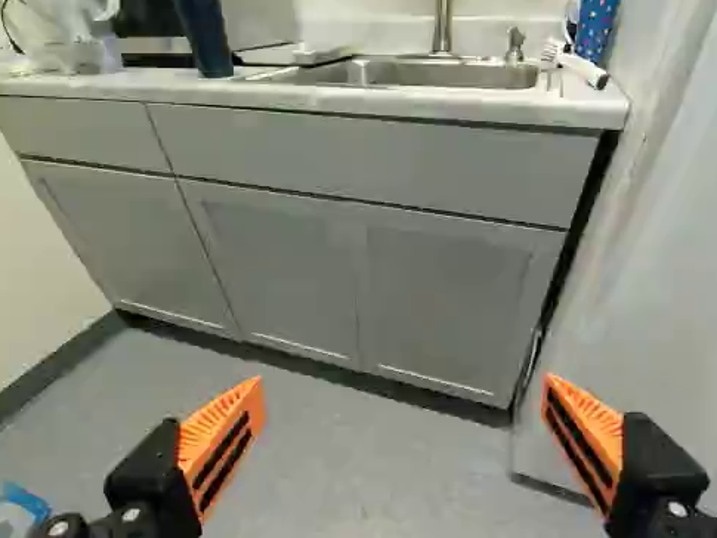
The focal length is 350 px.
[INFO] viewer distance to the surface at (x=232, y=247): 104.6 cm
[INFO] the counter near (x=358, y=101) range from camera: 67.4 cm
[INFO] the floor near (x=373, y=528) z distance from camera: 79.9 cm
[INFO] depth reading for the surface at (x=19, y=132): 113.4 cm
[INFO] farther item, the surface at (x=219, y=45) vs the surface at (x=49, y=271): the surface at (x=49, y=271)
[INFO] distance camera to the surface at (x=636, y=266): 45.3 cm
